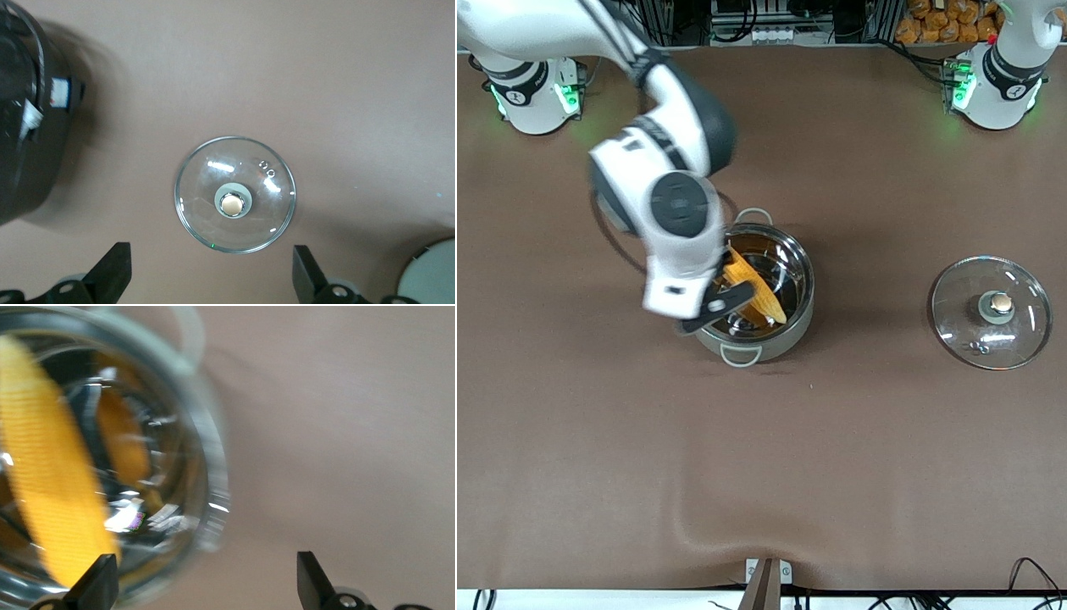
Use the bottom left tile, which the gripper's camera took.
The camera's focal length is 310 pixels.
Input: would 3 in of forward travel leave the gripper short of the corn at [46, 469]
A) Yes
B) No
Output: B) No
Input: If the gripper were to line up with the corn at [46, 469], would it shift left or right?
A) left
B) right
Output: A) left
